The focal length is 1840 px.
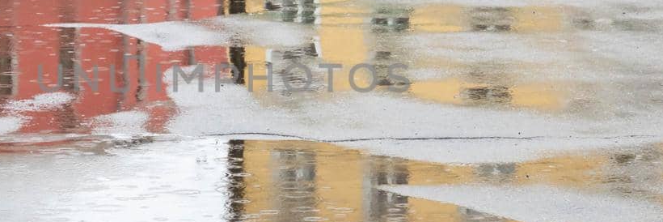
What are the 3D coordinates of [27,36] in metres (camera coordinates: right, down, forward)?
(-1.98, -0.49, 11.89)

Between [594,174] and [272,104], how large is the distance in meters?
2.20

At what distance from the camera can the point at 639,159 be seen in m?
8.09

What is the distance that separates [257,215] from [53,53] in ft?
14.7

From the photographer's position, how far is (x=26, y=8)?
13.4 m

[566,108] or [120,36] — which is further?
[120,36]

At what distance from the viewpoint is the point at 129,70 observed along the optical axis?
10556 mm

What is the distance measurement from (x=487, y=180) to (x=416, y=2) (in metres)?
6.43

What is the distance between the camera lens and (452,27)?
1251 cm

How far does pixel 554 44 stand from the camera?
463 inches

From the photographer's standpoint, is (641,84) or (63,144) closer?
(63,144)

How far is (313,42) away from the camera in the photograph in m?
11.9

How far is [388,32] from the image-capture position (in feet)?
40.3

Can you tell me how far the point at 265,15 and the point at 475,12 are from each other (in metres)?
1.52

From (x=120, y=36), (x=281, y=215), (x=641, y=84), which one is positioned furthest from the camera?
(x=120, y=36)

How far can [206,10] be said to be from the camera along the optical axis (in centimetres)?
1350

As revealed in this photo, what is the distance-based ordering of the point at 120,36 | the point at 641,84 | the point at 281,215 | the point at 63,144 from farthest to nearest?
the point at 120,36, the point at 641,84, the point at 63,144, the point at 281,215

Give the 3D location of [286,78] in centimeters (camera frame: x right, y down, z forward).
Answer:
(-25, -18, 1032)

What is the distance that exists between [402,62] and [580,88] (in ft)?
4.33

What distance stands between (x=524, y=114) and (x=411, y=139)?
90cm

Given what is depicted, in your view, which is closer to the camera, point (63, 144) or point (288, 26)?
point (63, 144)

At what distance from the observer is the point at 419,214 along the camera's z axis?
697cm

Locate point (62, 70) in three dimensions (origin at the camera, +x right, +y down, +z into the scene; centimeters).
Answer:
(-155, -23, 1052)
